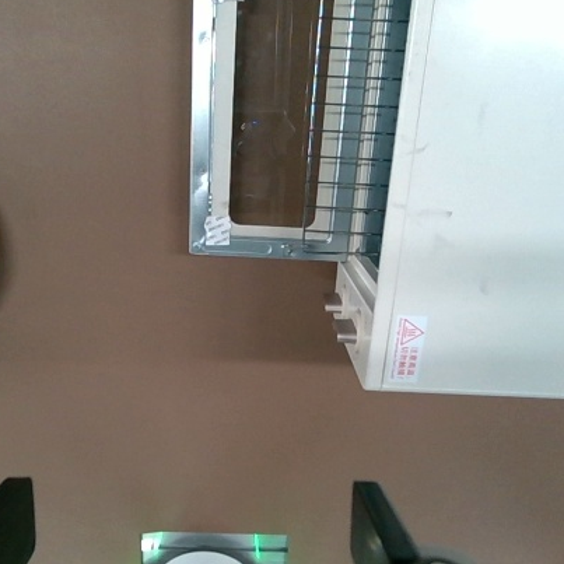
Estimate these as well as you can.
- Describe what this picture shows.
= A white toaster oven with its glass door open and a wire rack showing sits on a plain brown surface, with dark gripper parts at the bottom edge of the view.
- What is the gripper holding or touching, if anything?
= Nothing that can be seen.
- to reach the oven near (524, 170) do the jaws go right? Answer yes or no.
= yes
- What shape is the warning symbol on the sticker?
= The warning symbol is a triangle.
